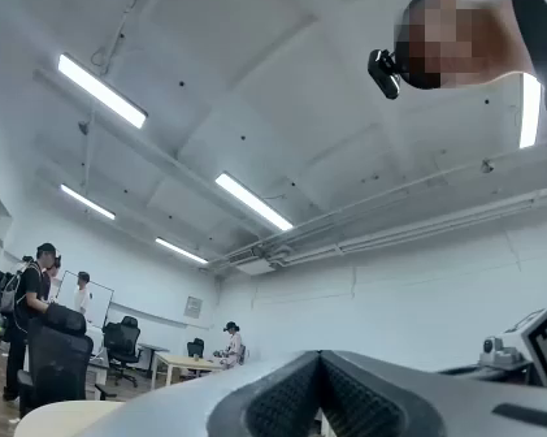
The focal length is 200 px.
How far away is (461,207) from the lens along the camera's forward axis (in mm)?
2548

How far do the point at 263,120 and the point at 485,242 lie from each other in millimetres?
3781

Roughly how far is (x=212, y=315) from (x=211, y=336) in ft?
2.162

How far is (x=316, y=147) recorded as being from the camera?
2.878 metres

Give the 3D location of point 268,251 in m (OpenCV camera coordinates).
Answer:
(-0.125, 0.726, 4.318)

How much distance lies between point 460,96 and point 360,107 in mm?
1363

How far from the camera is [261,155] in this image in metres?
3.140

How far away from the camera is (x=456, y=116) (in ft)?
6.132

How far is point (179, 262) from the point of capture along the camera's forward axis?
565.3cm

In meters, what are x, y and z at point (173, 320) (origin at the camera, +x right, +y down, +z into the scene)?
(-2.894, 2.695, 4.881)

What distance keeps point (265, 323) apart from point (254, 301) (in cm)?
76.3

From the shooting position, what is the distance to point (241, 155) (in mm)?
3199

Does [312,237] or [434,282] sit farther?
[312,237]

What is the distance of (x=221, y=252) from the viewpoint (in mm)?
5490

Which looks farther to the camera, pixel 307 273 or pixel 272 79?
pixel 307 273

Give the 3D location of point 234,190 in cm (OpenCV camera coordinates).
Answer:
(-49.0, -35.3, 252.5)

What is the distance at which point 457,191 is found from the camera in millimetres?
2513

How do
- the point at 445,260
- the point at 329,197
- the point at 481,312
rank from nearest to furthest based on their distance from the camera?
the point at 481,312 → the point at 445,260 → the point at 329,197

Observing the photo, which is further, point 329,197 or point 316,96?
point 329,197

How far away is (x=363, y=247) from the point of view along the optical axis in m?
2.872

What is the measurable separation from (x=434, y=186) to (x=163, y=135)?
169.84 inches

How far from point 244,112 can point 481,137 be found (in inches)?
136.80

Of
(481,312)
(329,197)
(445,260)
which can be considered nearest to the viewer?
(481,312)
